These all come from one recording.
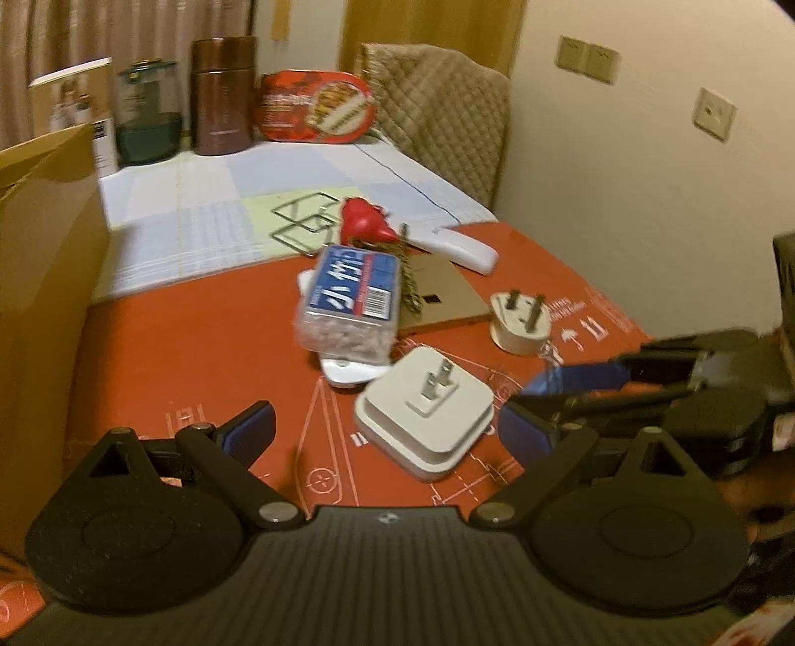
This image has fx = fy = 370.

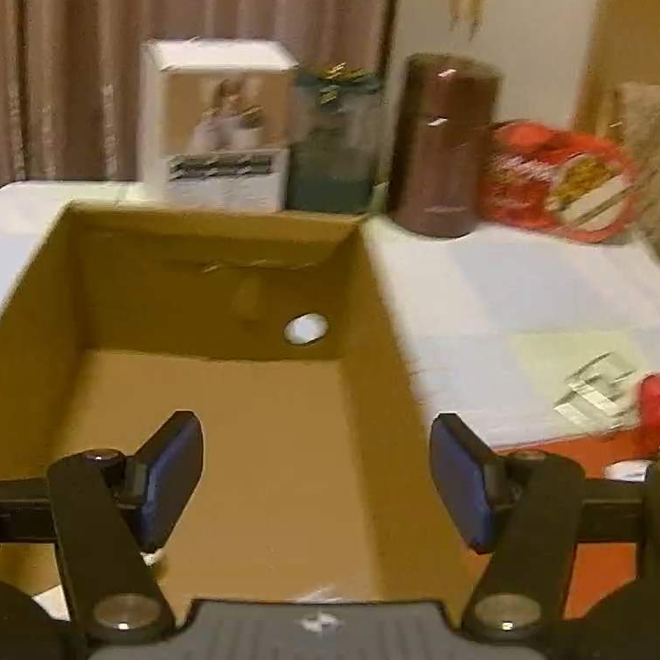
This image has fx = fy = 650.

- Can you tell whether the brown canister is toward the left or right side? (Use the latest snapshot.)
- right
